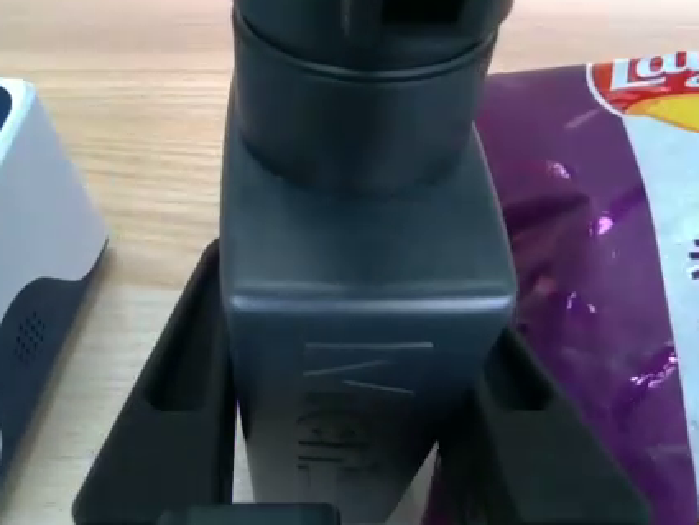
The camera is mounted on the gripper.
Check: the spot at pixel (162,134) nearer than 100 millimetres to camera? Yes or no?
No
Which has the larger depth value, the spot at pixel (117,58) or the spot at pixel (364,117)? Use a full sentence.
Of the spot at pixel (117,58) and the spot at pixel (364,117), the one farther from the camera is the spot at pixel (117,58).
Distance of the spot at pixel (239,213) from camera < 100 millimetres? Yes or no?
Yes
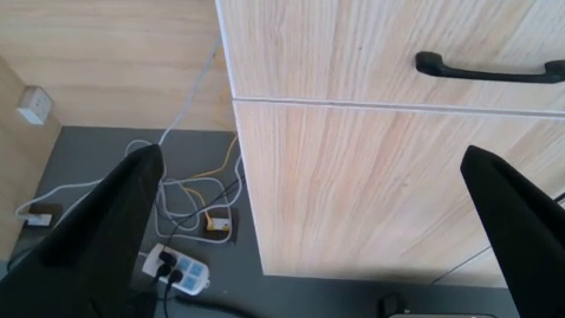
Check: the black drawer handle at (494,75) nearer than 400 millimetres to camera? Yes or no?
Yes
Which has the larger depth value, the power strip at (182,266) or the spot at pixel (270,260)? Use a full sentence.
Of the power strip at (182,266) and the spot at pixel (270,260), the one farther from the camera is the power strip at (182,266).
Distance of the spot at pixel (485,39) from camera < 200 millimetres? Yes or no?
No
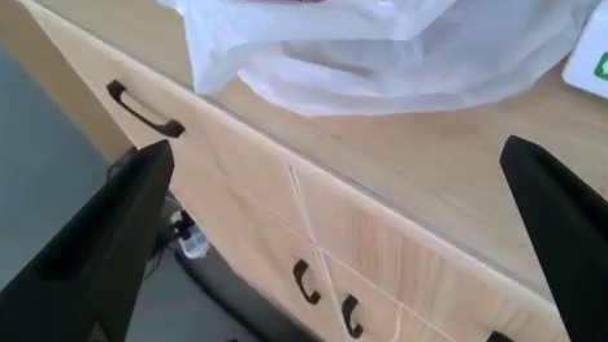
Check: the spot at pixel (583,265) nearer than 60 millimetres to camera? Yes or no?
No
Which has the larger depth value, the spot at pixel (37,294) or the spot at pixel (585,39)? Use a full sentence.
Of the spot at pixel (37,294) and the spot at pixel (585,39), the one farther from the camera is the spot at pixel (585,39).
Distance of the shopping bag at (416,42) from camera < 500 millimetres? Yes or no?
Yes
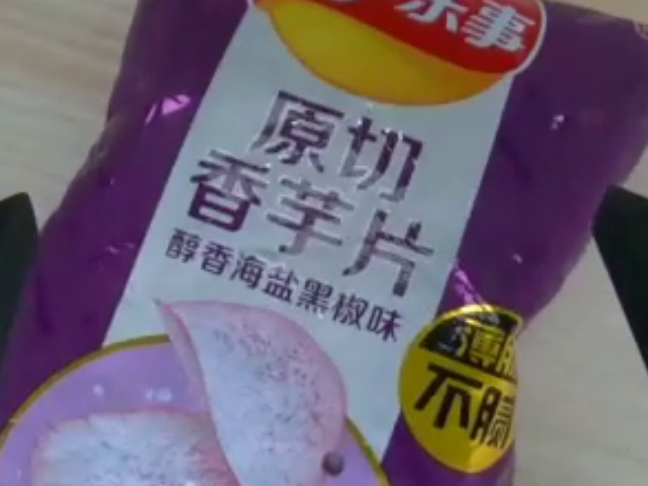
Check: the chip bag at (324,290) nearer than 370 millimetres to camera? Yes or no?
Yes
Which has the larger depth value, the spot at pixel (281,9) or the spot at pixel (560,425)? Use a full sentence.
Of the spot at pixel (281,9) and the spot at pixel (560,425), the one farther from the camera is the spot at pixel (560,425).
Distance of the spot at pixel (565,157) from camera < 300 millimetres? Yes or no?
Yes
